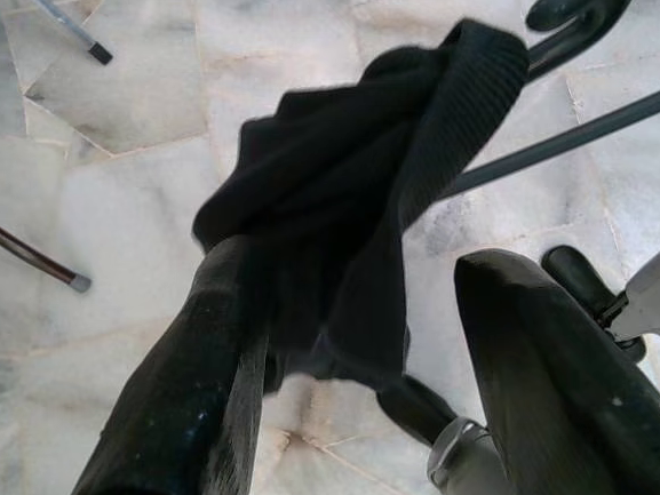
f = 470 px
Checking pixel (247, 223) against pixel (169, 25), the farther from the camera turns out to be pixel (169, 25).
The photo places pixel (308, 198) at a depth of one hundred seven millimetres.
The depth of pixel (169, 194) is seven hundred fifty-five millimetres.
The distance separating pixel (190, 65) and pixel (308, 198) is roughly seven hundred seventy-seven millimetres.
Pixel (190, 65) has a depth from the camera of seven hundred eighty-four millimetres.
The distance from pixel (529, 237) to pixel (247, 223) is six hundred sixty millimetres.
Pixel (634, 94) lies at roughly seven hundred fourteen millimetres from the camera.
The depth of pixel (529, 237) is six hundred ninety-two millimetres.
